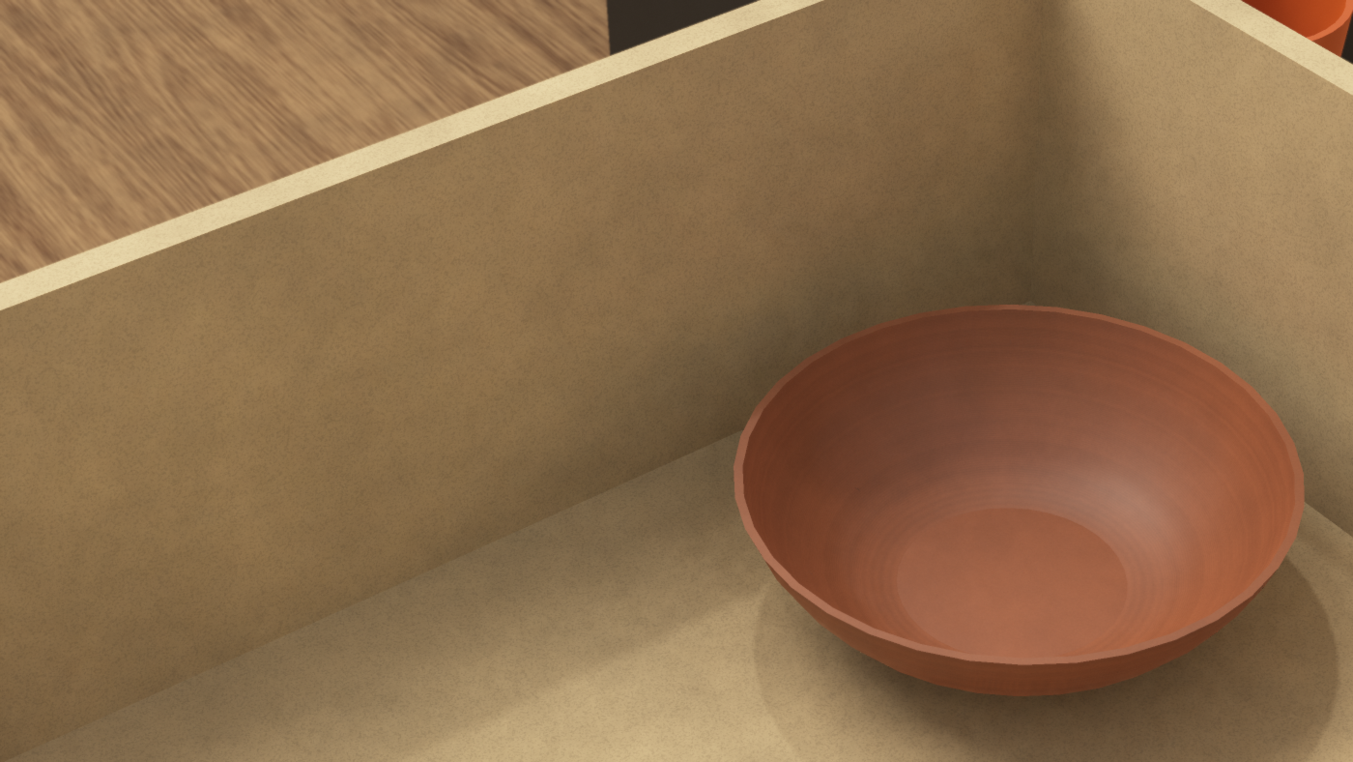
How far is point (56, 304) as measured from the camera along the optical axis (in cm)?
82.7

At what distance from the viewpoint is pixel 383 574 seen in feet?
3.15

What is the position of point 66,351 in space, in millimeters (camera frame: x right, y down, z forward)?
(-184, -9, 838)

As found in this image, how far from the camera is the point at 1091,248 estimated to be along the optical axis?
40.69 inches

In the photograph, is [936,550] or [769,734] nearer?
[769,734]

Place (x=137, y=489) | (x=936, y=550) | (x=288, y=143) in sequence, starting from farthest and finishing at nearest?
(x=288, y=143) → (x=936, y=550) → (x=137, y=489)

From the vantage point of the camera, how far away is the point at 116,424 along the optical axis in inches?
33.94

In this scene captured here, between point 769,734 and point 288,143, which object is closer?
point 769,734

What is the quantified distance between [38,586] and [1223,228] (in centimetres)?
41.7

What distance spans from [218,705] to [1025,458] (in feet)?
0.97

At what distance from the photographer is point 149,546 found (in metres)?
0.89

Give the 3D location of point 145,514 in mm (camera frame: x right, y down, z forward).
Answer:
(-169, 43, 886)

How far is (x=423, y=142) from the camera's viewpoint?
2.888 ft

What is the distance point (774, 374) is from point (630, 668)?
14.5 cm

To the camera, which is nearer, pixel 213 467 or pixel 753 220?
pixel 213 467

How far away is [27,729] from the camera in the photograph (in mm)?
903

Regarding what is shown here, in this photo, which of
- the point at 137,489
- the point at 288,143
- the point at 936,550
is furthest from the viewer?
the point at 288,143

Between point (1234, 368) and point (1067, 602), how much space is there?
0.374 ft

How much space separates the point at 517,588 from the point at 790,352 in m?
0.14

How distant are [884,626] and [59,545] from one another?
271mm

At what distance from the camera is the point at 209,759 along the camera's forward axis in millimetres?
901

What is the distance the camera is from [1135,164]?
3.252 ft

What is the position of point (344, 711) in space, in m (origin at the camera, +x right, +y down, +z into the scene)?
(-0.109, 0.109, 0.916)
